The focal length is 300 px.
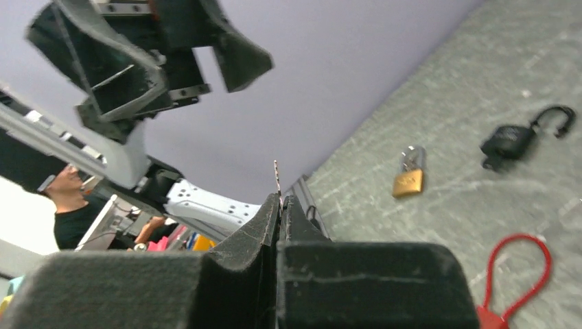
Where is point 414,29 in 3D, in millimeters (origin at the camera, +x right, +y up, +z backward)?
(304, 344, -763)

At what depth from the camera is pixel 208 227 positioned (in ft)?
2.850

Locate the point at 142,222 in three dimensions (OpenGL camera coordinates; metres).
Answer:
(-0.494, -0.190, -0.950)

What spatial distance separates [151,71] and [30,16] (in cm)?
72.7

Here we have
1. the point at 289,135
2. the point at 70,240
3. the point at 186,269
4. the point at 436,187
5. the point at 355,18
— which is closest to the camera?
the point at 186,269

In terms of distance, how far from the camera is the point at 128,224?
93.5 centimetres

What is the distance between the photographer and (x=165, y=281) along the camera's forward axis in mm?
31

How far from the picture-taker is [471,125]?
1.754 feet

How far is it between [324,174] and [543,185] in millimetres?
489

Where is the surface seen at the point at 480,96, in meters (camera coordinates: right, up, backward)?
(0.347, 0.125, -0.558)

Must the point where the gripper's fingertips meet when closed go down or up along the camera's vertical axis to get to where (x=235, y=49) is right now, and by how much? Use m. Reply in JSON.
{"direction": "up", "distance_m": 0.120}

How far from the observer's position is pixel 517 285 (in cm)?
34.4

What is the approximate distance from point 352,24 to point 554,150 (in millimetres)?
508

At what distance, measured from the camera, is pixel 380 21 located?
73.8 cm

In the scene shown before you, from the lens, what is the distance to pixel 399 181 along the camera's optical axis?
1.856ft

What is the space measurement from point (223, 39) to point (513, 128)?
429mm

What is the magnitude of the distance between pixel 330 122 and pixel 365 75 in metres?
0.153

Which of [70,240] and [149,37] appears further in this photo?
[70,240]

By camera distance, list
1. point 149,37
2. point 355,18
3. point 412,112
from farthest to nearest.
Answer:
1. point 355,18
2. point 412,112
3. point 149,37

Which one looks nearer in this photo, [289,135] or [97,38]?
[97,38]

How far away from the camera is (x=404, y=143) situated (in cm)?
64.0

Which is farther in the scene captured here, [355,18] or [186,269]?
[355,18]

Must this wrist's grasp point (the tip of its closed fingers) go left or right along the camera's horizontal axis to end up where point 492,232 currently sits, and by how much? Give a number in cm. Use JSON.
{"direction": "right", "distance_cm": 27.1}

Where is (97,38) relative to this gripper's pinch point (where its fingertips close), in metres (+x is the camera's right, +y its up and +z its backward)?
(-0.133, 0.105, -0.056)

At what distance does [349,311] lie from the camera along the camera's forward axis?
1.16 inches

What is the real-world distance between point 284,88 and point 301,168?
9.25 inches

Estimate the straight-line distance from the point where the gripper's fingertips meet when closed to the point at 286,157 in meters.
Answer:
0.699
